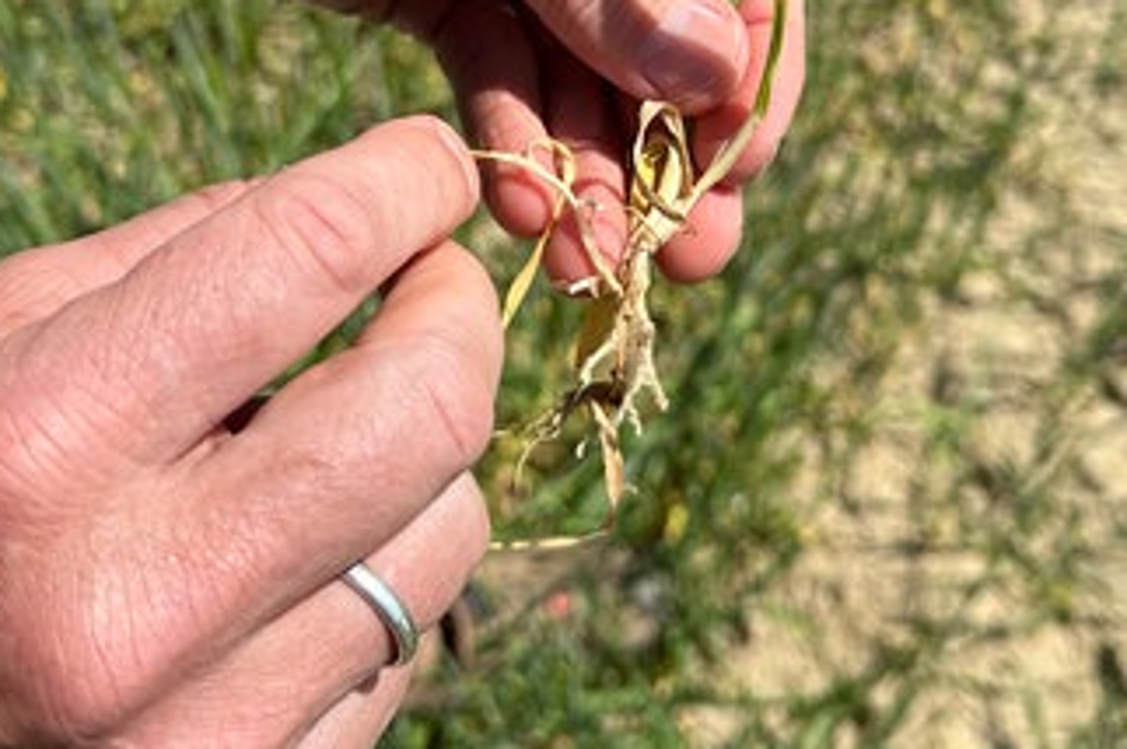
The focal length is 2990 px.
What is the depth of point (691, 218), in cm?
56.3
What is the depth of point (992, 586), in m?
0.71
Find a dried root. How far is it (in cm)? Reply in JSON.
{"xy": [617, 281], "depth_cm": 55.1}
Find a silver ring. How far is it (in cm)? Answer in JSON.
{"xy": [386, 610], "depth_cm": 46.6}
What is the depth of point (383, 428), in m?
0.45
